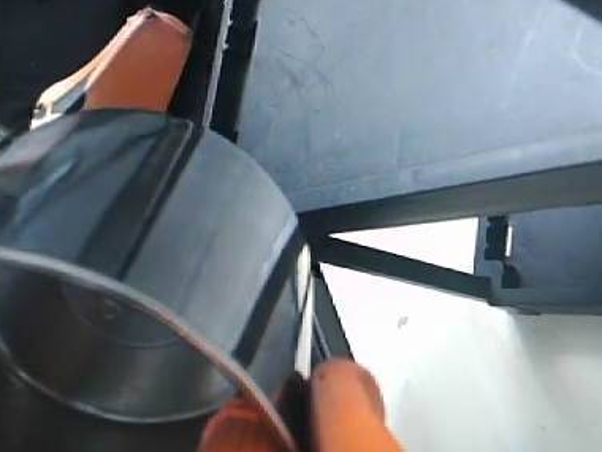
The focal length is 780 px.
Input: How much more distant from the viewpoint is pixel 16,424 than pixel 149,203? Use a full sentence.
Output: Along the optical axis, pixel 16,424 lies beyond pixel 149,203 by 4.8 centimeters.
Input: How much more distant from the viewpoint is pixel 374,259 than pixel 213,229? Use a full sentence.
Output: Along the optical axis, pixel 374,259 lies beyond pixel 213,229 by 23.6 centimeters.
Input: How much more distant from the viewpoint is pixel 323,127 than pixel 211,375? Use a full sentence.
Output: Along the optical axis, pixel 323,127 lies beyond pixel 211,375 by 8.9 centimeters.
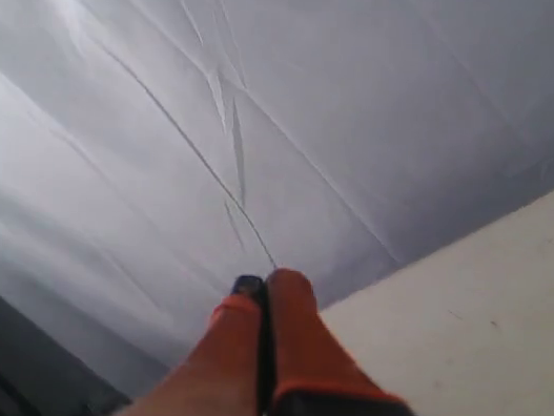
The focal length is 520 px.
Input: How much more distant from the viewpoint is pixel 15,105 than pixel 484,392? Use a full sentence.
Output: Along the optical axis, pixel 15,105 lies beyond pixel 484,392 by 28.5 centimeters.
Input: How much more distant from the viewpoint is pixel 189,140 than pixel 488,231? Use a full sentence.
Output: Along the optical axis, pixel 189,140 lies beyond pixel 488,231 by 10.6 centimeters.
Input: How much more distant from the viewpoint is pixel 22,306 than pixel 79,209? Use a full sentence.
Output: Along the optical axis, pixel 22,306 lies beyond pixel 79,209 by 16.9 centimeters.
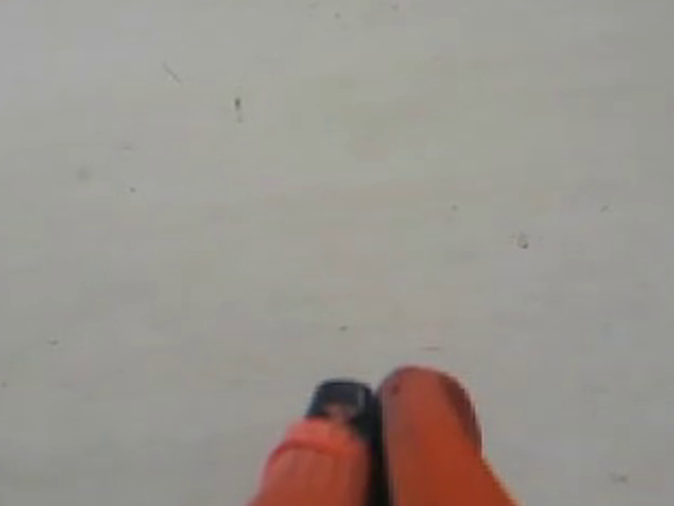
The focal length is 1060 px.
Input: How much more distant from the viewpoint is pixel 109,126 than pixel 348,455? Use a full sentence.
Output: Along the optical axis, pixel 109,126 lies beyond pixel 348,455 by 43.5 centimeters.
Input: How much more distant from the viewpoint is pixel 122,9 than pixel 629,256? Use a full sentence.
Output: Along the optical axis, pixel 122,9 lies beyond pixel 629,256 by 23.9 centimeters.
